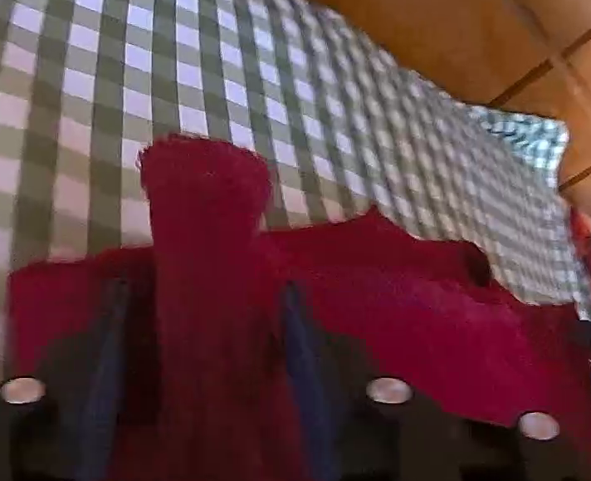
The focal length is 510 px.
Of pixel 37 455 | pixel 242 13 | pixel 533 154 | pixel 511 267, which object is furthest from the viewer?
pixel 533 154

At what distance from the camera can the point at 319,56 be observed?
35.2cm

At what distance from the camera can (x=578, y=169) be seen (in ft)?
3.110

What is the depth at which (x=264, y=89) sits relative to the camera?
0.286 m

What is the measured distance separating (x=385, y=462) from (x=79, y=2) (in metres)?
0.231

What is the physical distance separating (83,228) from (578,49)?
2.357 ft

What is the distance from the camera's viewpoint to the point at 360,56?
41.0 centimetres

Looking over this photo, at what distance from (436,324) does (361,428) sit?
181mm

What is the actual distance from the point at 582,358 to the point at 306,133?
0.283 m

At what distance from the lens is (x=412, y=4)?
1.680ft

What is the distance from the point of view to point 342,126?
13.11 inches

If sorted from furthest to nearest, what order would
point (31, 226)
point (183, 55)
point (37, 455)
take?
1. point (183, 55)
2. point (31, 226)
3. point (37, 455)

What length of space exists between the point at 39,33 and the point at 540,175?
74.9 cm

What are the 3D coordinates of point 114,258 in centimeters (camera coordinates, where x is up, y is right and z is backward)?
(-0.7, -5.8, -16.1)

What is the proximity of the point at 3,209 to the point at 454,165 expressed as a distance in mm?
398

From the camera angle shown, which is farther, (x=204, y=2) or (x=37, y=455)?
(x=204, y=2)

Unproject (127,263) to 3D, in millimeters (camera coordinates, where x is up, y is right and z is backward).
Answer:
(-8, -54, -161)

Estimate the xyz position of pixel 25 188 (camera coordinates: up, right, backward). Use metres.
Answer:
(0.016, -0.092, -0.158)

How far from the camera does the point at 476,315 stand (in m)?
0.278

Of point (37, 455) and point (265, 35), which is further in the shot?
point (265, 35)

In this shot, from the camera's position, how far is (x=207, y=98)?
0.248 m

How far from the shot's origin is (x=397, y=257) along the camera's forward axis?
0.943 ft

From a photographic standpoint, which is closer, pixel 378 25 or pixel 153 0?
pixel 153 0
